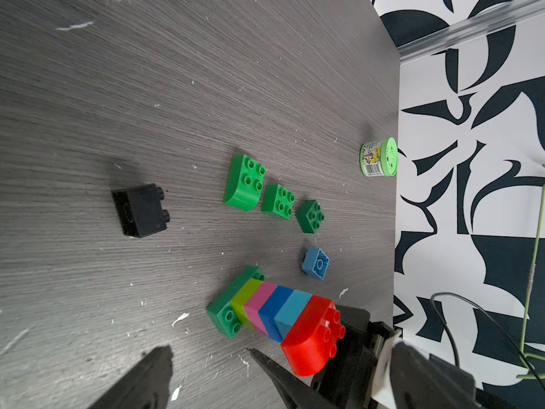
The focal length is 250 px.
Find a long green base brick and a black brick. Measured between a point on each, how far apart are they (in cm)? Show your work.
Long green base brick: at (228, 304), depth ≈ 24.1 cm
Black brick: at (141, 209), depth ≈ 16.8 cm
Gap in the image plane ≈ 9.3 cm
Depth gap = 24.1 − 16.8 = 7.3 cm
Straight-line distance = √(gap in the image plane² + depth gap²) = √(9.3² + 7.3²) = 11.8 cm
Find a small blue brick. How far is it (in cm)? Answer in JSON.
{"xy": [316, 263], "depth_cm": 34.9}
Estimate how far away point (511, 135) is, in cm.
58.9
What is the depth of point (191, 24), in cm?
22.7
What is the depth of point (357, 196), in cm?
49.6
